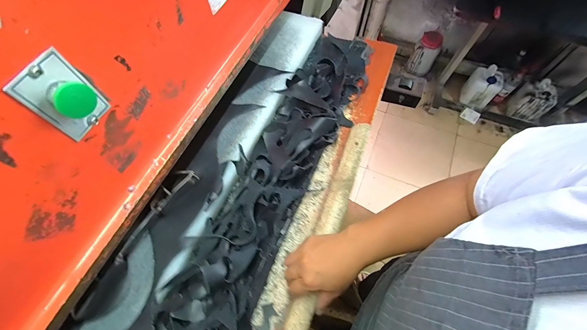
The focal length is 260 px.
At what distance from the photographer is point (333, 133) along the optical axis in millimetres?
543

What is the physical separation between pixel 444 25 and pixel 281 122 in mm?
1793

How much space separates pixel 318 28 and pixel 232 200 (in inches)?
20.52

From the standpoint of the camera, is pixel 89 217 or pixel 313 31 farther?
pixel 313 31

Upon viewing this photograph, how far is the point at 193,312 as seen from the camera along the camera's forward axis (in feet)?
1.342

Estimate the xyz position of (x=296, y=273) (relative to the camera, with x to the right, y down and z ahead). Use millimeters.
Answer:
(4, 157, 370)

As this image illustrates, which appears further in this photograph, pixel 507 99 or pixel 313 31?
pixel 507 99

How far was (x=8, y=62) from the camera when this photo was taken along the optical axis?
0.230 m

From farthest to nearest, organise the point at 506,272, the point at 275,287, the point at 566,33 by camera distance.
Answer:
1. the point at 566,33
2. the point at 275,287
3. the point at 506,272

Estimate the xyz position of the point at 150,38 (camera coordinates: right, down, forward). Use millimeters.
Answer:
(-199, -177, 356)

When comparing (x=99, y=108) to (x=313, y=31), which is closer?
(x=99, y=108)

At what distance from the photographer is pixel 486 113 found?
5.789ft

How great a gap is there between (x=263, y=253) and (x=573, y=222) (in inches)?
14.93

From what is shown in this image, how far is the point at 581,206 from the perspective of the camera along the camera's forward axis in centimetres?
17.9

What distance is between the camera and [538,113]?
5.464 ft

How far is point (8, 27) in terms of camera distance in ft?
0.733

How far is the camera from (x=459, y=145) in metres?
1.725

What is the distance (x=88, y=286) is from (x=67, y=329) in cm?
9.1

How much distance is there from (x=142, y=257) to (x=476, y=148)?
6.389ft

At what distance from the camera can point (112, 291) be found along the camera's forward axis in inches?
16.03

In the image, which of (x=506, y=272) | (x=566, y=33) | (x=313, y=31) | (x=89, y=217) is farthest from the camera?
(x=566, y=33)

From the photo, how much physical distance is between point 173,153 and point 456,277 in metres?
0.441

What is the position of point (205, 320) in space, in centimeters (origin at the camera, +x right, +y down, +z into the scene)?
(-14.0, 24.6, 40.4)
